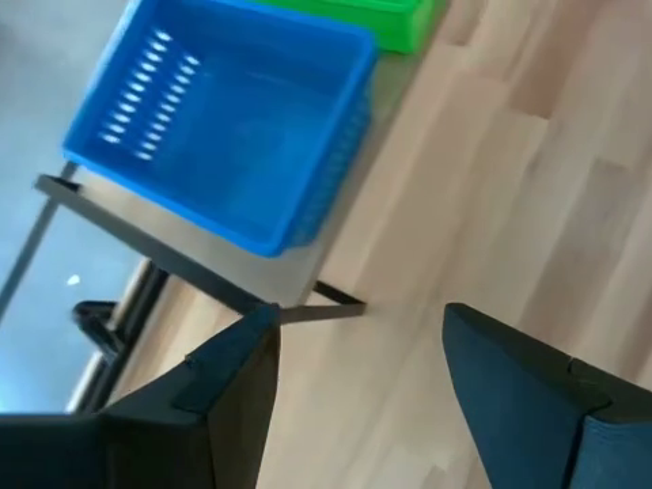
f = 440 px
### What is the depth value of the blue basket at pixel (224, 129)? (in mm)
279 mm

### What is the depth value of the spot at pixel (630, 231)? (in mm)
331 mm

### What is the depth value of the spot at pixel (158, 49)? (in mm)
266 mm

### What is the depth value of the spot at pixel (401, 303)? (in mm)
379 mm

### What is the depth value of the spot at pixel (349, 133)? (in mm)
221 mm

